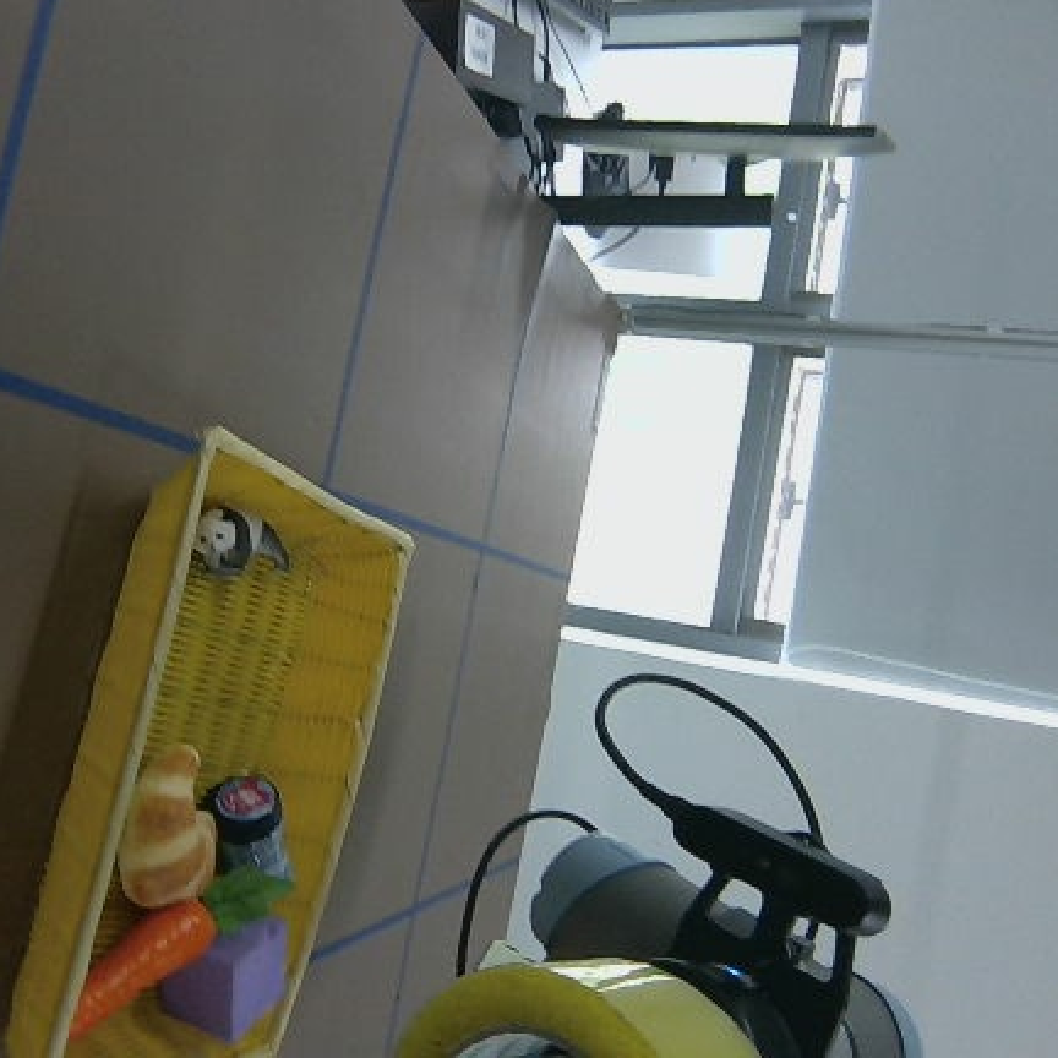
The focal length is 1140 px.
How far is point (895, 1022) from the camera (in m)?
0.54
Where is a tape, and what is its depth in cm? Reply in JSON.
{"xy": [591, 1007], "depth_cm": 29.2}
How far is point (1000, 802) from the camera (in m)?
2.19
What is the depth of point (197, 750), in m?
0.77
